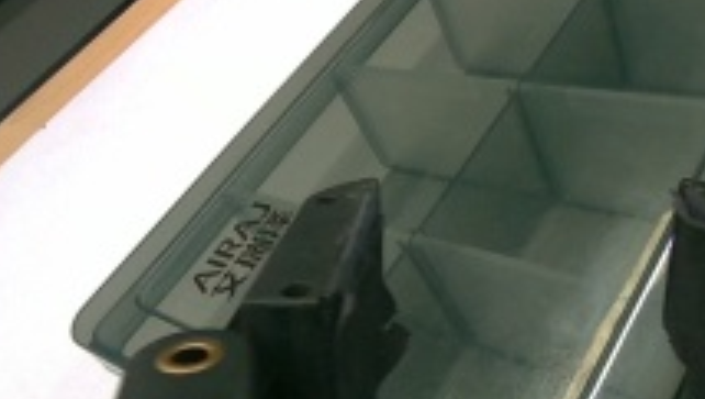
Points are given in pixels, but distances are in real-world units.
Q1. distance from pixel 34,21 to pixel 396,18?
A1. 1.626 meters

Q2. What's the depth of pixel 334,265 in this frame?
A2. 0.088 meters

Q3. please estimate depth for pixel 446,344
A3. 0.167 meters

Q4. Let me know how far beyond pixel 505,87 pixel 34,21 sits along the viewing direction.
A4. 1.504 meters

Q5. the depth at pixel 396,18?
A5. 0.226 meters

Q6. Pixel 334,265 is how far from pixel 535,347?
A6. 0.081 meters

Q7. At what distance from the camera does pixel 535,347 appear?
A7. 0.153 meters

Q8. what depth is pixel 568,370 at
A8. 0.152 meters

